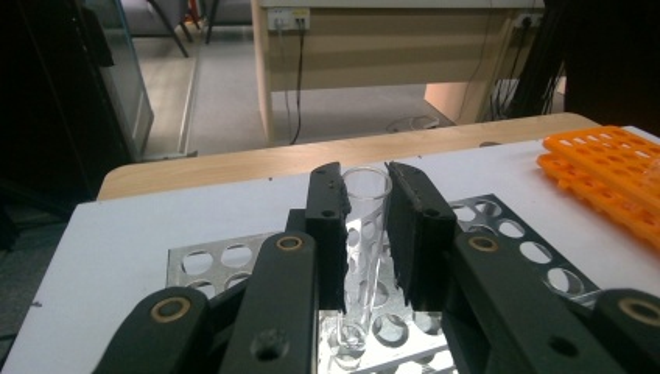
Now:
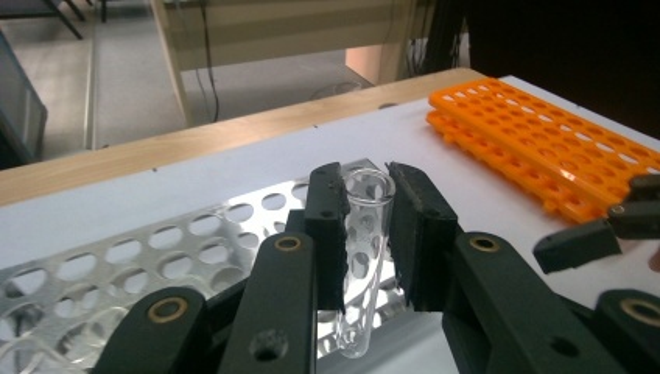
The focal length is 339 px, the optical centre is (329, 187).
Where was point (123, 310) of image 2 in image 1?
hidden
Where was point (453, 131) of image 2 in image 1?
[569, 178]
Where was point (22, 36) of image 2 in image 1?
[143, 52]
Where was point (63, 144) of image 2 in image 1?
[161, 145]
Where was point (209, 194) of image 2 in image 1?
hidden
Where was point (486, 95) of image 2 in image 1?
[610, 144]
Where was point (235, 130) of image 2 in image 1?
[338, 150]
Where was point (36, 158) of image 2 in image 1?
[140, 156]
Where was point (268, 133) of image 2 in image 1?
[369, 157]
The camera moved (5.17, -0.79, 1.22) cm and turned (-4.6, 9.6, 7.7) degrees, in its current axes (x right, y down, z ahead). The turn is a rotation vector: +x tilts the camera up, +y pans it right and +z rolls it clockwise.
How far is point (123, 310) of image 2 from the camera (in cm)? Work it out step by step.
Match in image 1: hidden, so can't triangulate
Depth ~ 16.6 cm
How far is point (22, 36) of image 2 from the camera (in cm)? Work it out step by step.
Match in image 1: (143, 52)
Lens distortion: small
Corrected for the turn = (143, 52) rotated by (4.6, -9.6, -7.7) degrees = (30, 35)
Shift in x = 30 - 22 = 8 px, too small to triangulate
Depth ~ 263.0 cm
